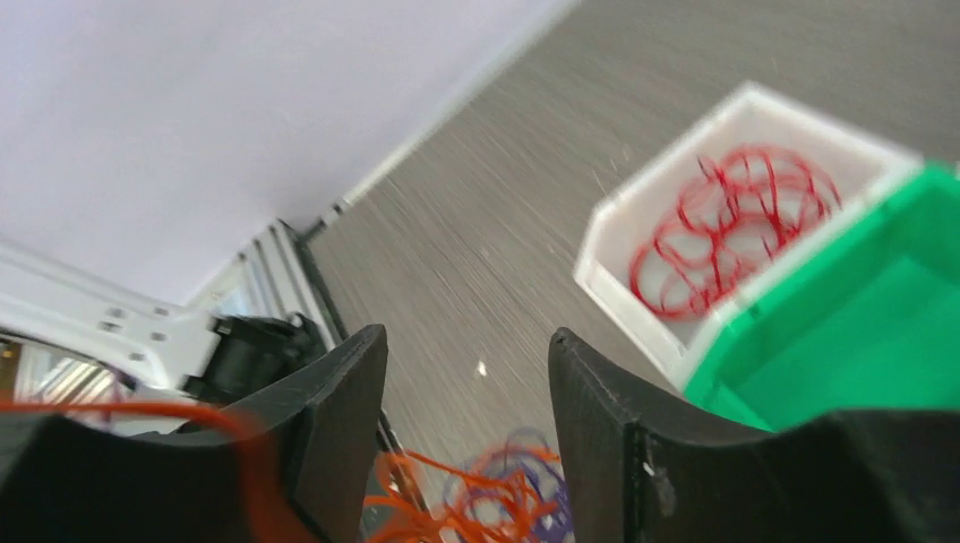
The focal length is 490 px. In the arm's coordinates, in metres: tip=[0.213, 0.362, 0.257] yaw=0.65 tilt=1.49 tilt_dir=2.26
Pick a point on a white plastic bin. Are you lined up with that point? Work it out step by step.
White plastic bin: pixel (757, 118)
Spot straight below the gripper: (633, 489)
Error right in the picture ≈ 0.144 m
Error up in the picture ≈ 0.213 m
Picture right, in the arm's axes = (cos(yaw), sin(yaw)) = (cos(0.65), sin(0.65)) = (0.796, 0.605)
Picture up, in the arm's axes = (-sin(yaw), cos(yaw)) = (-0.605, 0.796)
Move = error right × picture right + error up × picture up = 0.144 × (0.796, 0.605) + 0.213 × (-0.605, 0.796) = (-0.014, 0.257) m
New position = tip + move = (0.213, 0.362) + (-0.014, 0.257) = (0.199, 0.619) m
Length of the move = √((-0.014)² + 0.257²) = 0.257 m
Lined up (within 0.02 m)? 0.257 ≥ 0.02, so no
